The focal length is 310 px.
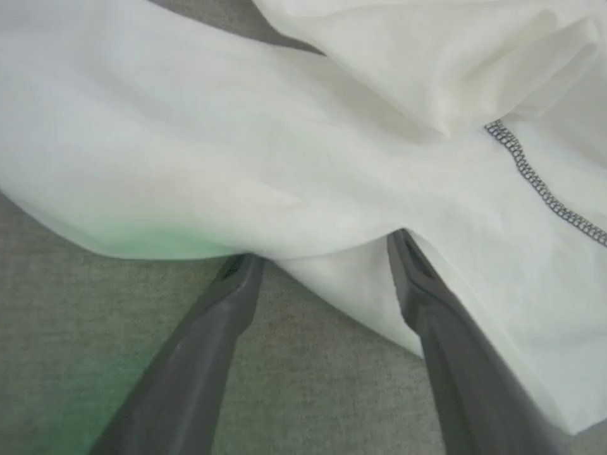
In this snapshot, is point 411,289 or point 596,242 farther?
point 596,242

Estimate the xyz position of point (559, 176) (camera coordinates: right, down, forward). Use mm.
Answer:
(130, -26, 149)

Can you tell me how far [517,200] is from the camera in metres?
0.14

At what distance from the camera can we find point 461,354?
7.1 centimetres

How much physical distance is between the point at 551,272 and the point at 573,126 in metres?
0.08

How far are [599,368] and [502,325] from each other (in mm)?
65

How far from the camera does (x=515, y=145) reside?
0.15 metres

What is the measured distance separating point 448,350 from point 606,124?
0.16 m

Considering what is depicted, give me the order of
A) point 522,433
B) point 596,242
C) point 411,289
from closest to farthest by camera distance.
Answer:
point 522,433, point 411,289, point 596,242

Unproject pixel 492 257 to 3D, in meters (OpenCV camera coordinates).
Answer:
(0.081, 0.013, 0.129)

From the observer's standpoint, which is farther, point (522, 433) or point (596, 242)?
point (596, 242)

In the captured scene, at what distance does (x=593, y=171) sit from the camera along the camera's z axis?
15.3cm

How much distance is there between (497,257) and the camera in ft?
0.43

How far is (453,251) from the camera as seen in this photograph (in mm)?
125

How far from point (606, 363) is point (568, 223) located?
0.228 ft

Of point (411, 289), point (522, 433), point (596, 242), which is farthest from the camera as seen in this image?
point (596, 242)

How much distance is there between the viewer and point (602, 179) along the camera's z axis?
15.2 centimetres

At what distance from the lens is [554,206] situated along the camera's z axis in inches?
5.69

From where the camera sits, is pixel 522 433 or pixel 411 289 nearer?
pixel 522 433

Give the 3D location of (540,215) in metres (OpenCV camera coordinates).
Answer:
(0.113, -0.006, 0.142)

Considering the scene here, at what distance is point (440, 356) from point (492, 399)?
0.01 meters

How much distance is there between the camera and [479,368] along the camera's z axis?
0.220 feet
